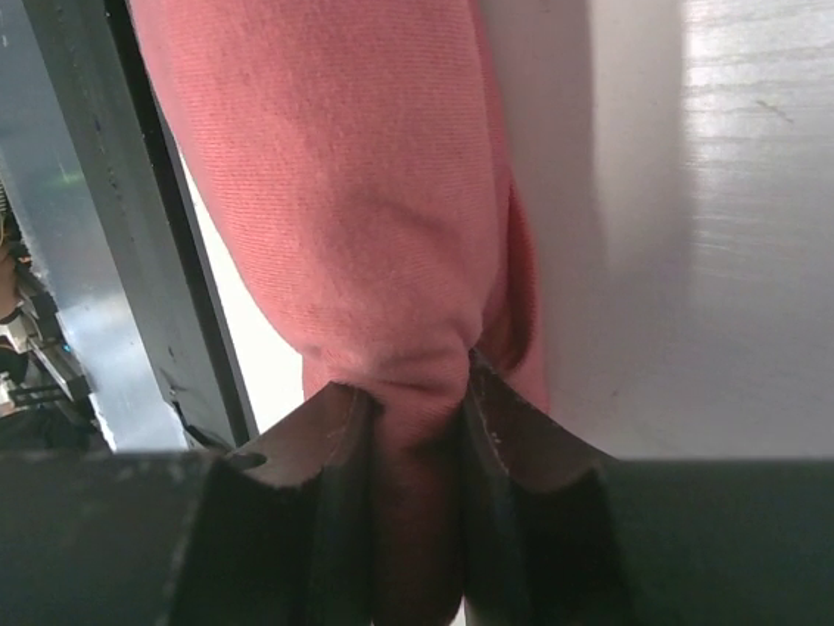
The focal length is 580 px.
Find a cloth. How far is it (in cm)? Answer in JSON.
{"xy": [314, 47], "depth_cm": 9.1}
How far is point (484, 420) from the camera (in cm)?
9.0
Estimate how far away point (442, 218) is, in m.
0.100
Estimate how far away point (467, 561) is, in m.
0.105
